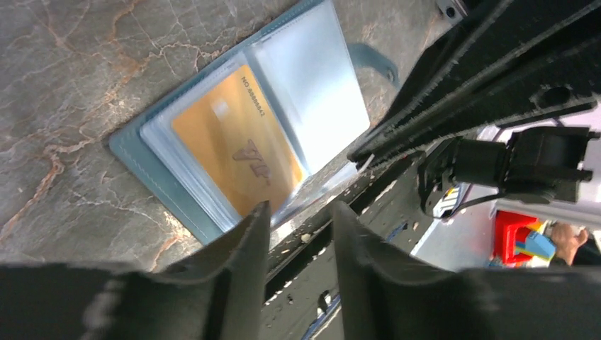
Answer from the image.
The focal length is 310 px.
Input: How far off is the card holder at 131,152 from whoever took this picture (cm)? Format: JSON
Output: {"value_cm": 13.9}
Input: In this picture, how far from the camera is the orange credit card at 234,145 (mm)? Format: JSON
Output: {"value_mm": 167}
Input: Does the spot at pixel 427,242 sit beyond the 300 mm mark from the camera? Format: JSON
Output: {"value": true}
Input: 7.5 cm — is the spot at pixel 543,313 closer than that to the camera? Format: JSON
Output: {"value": true}
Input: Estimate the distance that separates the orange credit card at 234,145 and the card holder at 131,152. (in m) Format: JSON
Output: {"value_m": 0.050}
